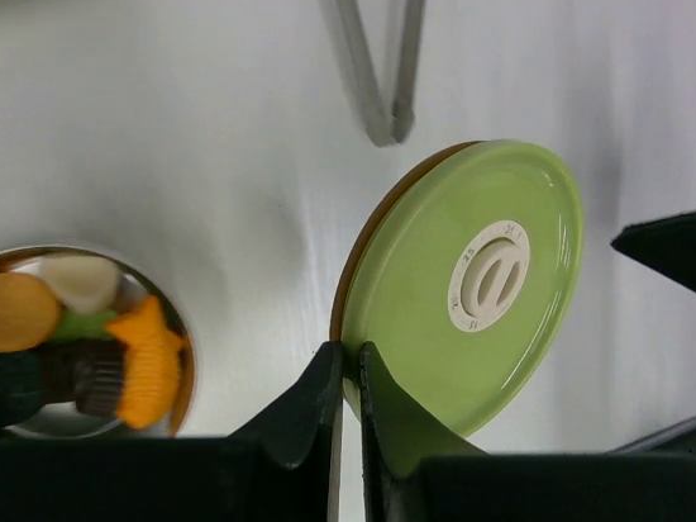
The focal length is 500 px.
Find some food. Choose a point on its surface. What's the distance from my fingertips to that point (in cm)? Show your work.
Where the fingertips would meet: at (348, 354), depth ≈ 14.9 cm
Food: at (137, 366), depth ≈ 23.2 cm
Forward = object depth - fingertip depth = 23.2 - 14.9 = 8.3 cm
Right of the fingertips ≈ -9.9 cm
Down from the fingertips ≈ 1.7 cm
Total distance = √(forward² + right² + down²) = √(8.3² + (-9.9)² + 1.7²) = 13.0 cm
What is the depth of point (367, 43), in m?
0.32
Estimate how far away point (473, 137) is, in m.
0.36
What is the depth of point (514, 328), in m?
0.19
